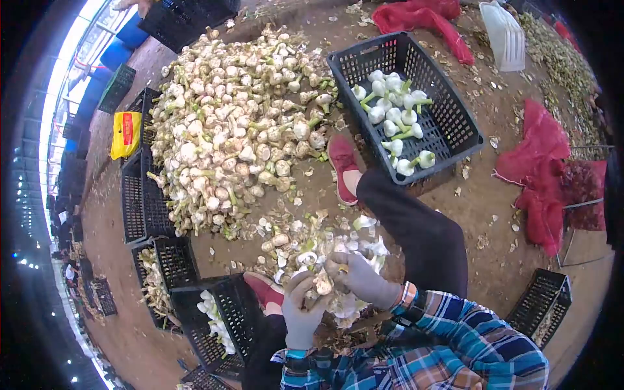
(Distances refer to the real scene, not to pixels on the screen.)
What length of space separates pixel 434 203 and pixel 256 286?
69.4 cm

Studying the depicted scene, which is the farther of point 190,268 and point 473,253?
point 190,268

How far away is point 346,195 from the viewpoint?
64.8 centimetres

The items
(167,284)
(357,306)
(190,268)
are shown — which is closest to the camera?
(357,306)

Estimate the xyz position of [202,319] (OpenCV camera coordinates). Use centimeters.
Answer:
(-54.4, 57.0, 71.5)

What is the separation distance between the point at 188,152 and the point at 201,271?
0.601 meters

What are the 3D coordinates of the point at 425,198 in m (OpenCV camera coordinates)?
(0.387, -0.005, 0.632)

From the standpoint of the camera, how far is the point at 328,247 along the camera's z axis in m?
0.666

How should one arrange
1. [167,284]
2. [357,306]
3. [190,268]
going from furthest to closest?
[190,268]
[167,284]
[357,306]

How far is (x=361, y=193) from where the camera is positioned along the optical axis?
0.550 metres

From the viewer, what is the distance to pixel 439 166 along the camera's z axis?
412 millimetres

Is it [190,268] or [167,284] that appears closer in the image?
[167,284]

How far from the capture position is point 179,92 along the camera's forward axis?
554 mm

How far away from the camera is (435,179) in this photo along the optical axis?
2.053 ft

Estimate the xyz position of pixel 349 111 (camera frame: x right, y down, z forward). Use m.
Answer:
(0.125, -0.331, 0.693)

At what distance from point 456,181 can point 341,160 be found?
445 millimetres

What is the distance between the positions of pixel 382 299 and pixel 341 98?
68.5 centimetres

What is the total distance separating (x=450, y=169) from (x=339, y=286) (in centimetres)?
58.8

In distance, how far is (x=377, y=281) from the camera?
30.6cm

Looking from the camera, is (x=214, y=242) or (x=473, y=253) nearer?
(x=473, y=253)

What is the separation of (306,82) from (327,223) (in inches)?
22.72

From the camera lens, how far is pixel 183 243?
821 millimetres

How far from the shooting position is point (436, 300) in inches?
11.11
